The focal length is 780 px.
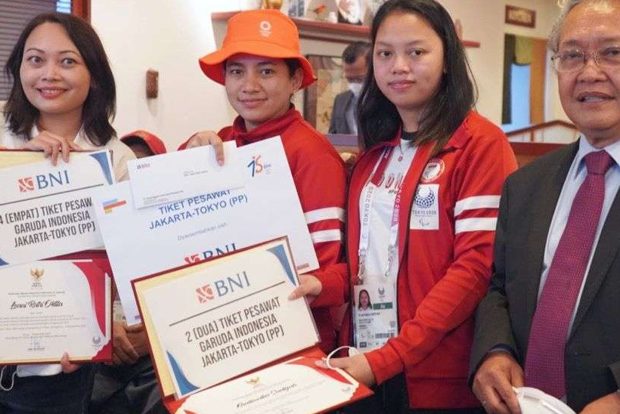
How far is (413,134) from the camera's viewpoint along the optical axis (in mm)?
1788

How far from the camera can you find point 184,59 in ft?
21.0

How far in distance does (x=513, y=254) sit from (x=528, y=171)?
0.63ft

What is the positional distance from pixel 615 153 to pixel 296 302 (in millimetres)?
718

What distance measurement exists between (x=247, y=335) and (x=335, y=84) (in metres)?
6.10

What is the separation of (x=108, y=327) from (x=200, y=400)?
1.06 ft

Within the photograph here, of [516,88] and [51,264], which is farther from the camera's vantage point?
[516,88]

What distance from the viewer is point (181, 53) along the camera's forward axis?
6.37 m

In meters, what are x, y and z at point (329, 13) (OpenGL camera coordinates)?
(0.19, 1.85, -7.40)

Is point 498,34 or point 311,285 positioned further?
point 498,34

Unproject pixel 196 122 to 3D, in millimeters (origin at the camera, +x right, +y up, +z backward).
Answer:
(-953, 708, -6564)

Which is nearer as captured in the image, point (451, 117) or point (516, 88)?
point (451, 117)

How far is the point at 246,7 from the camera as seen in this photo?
262 inches

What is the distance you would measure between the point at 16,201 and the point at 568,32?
119 centimetres

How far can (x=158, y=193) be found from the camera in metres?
1.71

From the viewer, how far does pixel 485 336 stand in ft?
4.98

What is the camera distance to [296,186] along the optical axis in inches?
72.0

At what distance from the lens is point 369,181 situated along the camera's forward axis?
1.81 metres

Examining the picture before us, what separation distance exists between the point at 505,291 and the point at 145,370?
1585 millimetres

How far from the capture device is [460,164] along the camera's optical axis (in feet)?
5.53

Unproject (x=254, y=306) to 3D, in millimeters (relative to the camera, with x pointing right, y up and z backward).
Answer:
(-117, -210, -1651)
